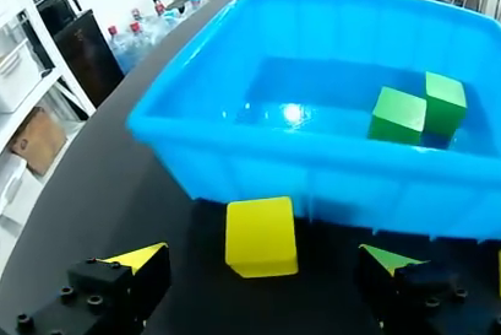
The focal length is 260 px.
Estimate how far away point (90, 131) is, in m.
0.227
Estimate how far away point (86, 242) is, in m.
0.148
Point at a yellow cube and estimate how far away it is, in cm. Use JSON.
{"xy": [259, 225], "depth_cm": 11.1}
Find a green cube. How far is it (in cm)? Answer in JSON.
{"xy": [398, 114], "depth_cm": 12.8}
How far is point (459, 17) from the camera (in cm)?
13.9
